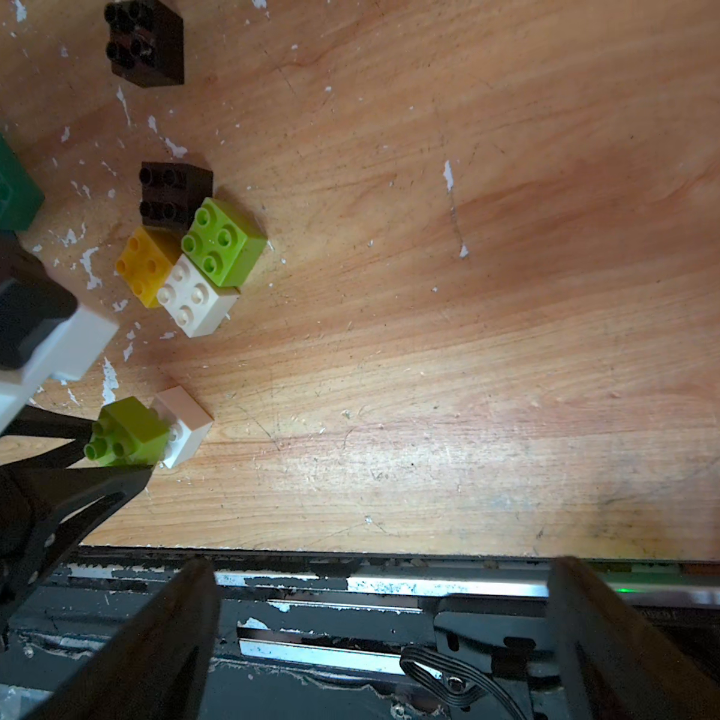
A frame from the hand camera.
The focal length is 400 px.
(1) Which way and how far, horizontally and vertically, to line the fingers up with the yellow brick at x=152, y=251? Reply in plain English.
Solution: Depth aside, aligning with the yellow brick at x=152, y=251 needs a move of 132 mm to the left and 33 mm up.
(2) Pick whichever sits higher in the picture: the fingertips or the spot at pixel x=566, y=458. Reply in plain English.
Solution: In the picture, the spot at pixel x=566, y=458 appears higher than the fingertips.
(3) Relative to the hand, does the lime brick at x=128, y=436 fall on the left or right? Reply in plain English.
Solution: Relative to the end effector, the lime brick at x=128, y=436 falls on the left.
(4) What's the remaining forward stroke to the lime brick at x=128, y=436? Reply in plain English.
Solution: The fingertips would draw even with the lime brick at x=128, y=436 after a forward move of 114 mm.
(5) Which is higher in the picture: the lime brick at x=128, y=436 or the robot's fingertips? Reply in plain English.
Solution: In the picture, the lime brick at x=128, y=436 appears higher than the robot's fingertips.
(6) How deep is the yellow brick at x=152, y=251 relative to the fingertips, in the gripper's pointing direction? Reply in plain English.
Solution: Counting only the direction the gripper points, the yellow brick at x=152, y=251 is ahead of the jaw tips by 163 mm.
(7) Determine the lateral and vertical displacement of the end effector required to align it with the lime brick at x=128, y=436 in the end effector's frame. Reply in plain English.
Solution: To center the lime brick at x=128, y=436 on the tool axis, the gripper moves 140 mm to the left and 50 mm down.
